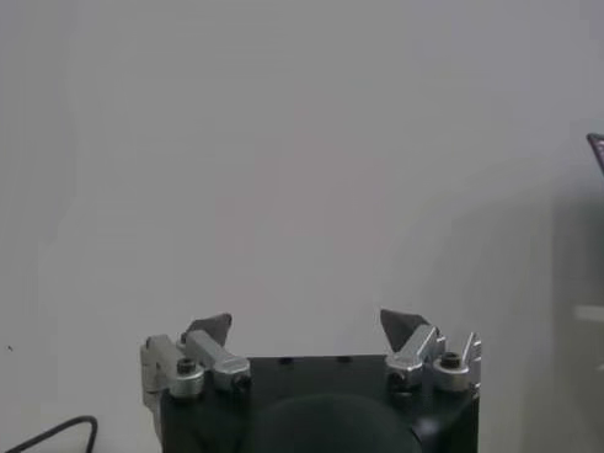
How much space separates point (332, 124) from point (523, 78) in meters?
0.312

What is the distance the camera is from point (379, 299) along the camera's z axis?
54.8 cm

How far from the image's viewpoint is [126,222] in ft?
1.688

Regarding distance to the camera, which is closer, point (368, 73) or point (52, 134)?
point (52, 134)

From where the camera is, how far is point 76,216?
0.507 m

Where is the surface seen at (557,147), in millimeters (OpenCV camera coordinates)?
(389, -120, 619)

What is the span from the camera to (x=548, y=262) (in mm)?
592

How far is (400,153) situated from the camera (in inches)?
22.75

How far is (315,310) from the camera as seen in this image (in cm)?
53.4

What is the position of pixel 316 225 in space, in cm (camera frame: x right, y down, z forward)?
(2.0, 0.0, 54.8)

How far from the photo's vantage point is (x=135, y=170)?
1.717 ft

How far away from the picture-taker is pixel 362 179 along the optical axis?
0.565 meters

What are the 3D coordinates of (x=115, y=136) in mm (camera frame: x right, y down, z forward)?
(-244, -117, 525)

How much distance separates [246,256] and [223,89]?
0.751 ft

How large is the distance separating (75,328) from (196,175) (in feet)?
0.792

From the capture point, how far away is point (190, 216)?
0.526 m

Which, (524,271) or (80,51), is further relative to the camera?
(524,271)

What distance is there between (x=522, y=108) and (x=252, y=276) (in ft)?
1.552

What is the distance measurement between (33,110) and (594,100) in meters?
0.816

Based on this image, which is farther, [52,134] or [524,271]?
[524,271]

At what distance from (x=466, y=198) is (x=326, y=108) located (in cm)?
23.8
